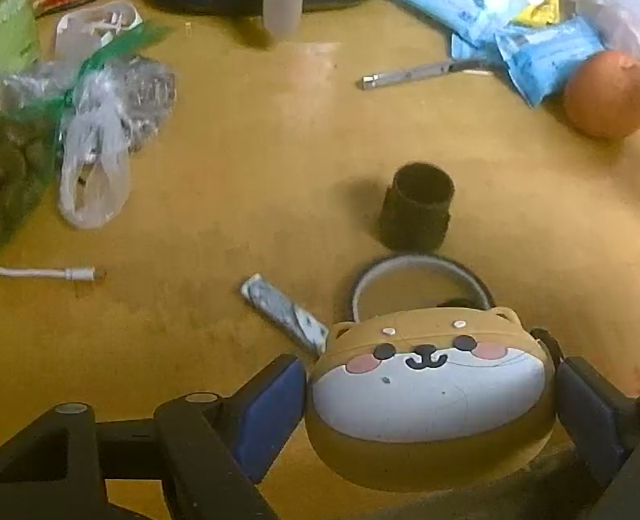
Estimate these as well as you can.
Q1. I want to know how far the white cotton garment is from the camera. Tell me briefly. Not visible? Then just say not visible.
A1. not visible

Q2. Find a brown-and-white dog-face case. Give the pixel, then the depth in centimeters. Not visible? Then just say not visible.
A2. <430, 379>, 13.4 cm

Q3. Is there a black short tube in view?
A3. Yes.

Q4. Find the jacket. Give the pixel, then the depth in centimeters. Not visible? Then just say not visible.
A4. not visible

